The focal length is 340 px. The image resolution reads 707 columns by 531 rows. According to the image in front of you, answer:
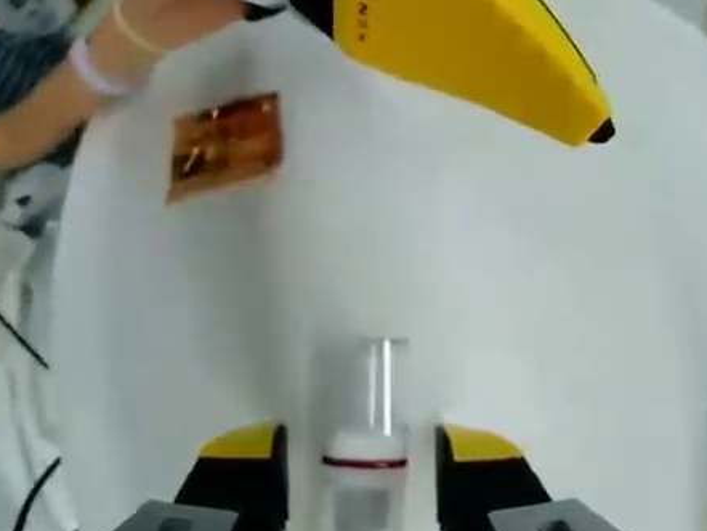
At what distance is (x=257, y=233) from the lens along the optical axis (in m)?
0.147

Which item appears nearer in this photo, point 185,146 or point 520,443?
point 520,443

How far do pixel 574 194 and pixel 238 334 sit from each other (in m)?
0.177

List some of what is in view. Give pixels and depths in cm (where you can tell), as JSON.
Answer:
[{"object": "clear-capped bottle", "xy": [366, 491]}, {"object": "white table", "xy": [528, 299], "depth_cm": 13.4}]

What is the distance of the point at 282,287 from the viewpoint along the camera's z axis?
0.140 metres

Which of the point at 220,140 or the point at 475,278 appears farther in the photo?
the point at 220,140

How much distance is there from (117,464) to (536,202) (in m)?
0.244

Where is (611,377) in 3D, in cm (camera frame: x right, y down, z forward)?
(12.2, 5.2, 12.1)

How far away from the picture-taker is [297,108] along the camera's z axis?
0.169 meters

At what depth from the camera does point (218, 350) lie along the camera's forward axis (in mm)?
132

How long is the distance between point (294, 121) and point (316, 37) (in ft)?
0.265

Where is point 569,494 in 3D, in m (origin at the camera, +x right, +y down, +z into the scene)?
(0.098, 0.104, 0.105)

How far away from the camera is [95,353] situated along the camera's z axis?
0.435 feet

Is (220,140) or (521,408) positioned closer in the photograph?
(521,408)

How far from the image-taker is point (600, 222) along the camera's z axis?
0.144m

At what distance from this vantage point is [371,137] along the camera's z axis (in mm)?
161

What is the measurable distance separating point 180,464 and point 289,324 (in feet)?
0.271

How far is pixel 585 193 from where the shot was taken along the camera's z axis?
150 millimetres
